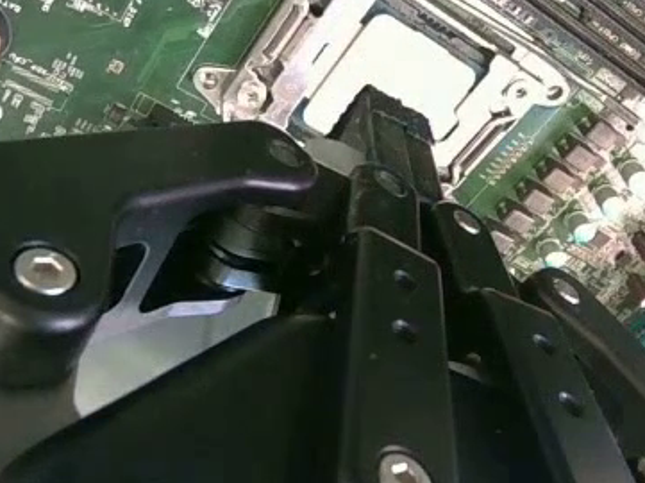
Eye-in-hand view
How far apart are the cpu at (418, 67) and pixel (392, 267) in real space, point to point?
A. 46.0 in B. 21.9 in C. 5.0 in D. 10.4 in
C
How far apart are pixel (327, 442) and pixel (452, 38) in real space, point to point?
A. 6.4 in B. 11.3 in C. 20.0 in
A
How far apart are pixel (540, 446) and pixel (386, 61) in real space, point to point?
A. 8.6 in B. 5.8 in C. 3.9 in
B
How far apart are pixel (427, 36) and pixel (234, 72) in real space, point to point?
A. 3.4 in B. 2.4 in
B
